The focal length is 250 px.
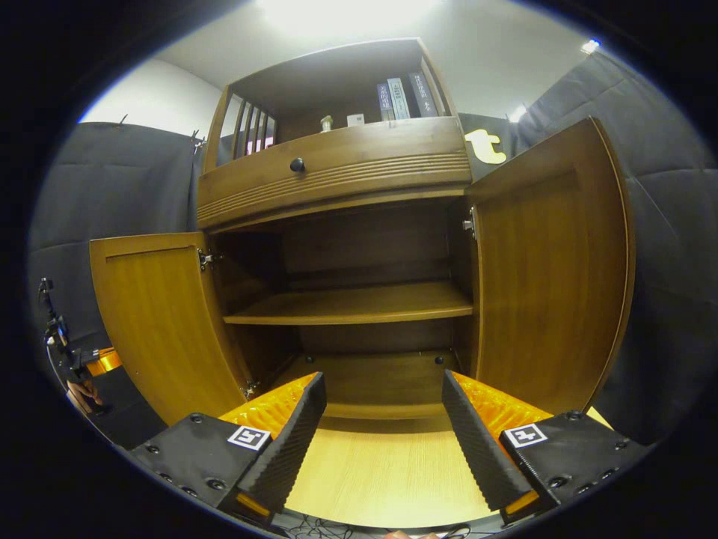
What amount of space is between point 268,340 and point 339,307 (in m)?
0.371

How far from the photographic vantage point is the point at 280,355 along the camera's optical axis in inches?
31.19

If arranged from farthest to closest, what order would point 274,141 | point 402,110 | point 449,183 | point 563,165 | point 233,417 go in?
point 274,141, point 402,110, point 449,183, point 563,165, point 233,417

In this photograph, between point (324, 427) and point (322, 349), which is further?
point (322, 349)

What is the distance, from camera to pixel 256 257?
741 mm

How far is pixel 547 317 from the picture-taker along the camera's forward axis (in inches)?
7.01

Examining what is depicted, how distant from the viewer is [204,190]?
0.471 metres

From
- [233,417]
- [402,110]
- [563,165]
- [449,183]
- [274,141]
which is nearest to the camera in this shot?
[233,417]

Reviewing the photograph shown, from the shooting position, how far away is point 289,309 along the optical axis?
22.76 inches

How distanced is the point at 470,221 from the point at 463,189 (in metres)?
0.068

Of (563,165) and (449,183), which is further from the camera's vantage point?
(449,183)

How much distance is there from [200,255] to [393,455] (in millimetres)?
720

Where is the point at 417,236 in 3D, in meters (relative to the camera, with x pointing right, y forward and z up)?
(0.197, 0.788, 0.126)

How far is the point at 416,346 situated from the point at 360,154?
30.21 inches

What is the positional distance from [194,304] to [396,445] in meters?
0.627

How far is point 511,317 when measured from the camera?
10.37 inches

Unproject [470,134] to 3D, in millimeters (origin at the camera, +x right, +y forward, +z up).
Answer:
(703, 1227, 1020)

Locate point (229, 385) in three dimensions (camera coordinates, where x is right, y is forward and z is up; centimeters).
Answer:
(-34.5, 49.6, -33.3)

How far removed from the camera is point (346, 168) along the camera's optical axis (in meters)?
0.405

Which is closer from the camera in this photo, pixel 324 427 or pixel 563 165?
pixel 563 165

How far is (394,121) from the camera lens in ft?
1.240

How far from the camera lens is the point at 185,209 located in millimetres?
1127

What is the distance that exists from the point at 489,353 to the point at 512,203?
0.284 meters
